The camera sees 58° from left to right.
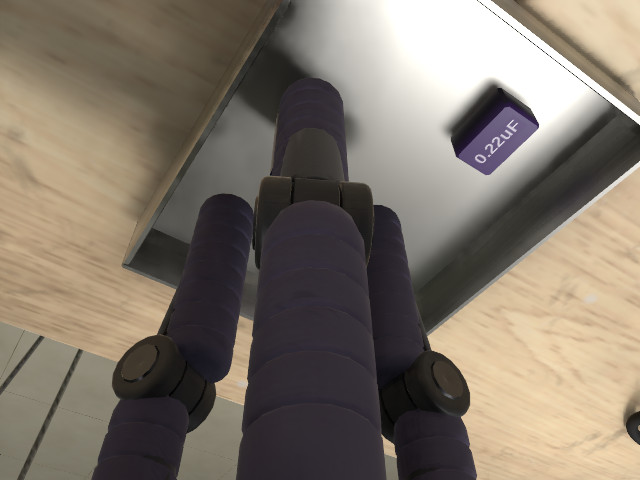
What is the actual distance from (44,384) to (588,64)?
1.794 metres

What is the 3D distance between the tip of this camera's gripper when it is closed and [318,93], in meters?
0.029

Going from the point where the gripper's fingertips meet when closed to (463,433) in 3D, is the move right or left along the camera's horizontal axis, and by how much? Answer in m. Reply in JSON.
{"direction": "right", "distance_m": 0.030}

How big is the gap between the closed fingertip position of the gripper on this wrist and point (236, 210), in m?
0.018

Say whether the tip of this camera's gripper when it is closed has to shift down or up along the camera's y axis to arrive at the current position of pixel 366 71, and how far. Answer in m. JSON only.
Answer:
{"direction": "up", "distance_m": 0.039}

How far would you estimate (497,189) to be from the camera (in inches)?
7.04

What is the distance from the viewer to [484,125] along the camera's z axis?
0.153 metres

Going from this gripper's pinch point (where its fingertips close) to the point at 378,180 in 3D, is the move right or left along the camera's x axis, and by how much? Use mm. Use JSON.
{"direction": "right", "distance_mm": 22}

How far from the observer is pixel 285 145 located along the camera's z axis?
0.102m

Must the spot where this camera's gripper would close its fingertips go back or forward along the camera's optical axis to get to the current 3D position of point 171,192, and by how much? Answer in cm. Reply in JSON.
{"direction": "forward", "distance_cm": 2.4}

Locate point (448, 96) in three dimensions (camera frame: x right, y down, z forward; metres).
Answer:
(0.035, -0.040, 0.158)

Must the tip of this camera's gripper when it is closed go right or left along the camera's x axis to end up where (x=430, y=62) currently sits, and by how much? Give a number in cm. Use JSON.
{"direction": "right", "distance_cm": 3.3}

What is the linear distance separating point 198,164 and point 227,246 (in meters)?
0.054

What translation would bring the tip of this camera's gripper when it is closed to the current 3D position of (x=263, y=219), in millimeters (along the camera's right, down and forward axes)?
(-4, 3, -54)

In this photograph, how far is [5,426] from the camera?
180.4 cm

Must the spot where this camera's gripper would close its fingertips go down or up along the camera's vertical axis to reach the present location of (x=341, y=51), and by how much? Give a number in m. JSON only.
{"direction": "up", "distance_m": 0.043}

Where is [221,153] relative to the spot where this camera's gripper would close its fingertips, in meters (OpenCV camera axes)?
(-0.025, -0.020, 0.039)

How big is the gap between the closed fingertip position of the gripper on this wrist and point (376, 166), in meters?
0.050

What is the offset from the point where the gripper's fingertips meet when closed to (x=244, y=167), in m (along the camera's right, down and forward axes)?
(-0.019, -0.016, 0.043)

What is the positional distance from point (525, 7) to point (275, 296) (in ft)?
0.385
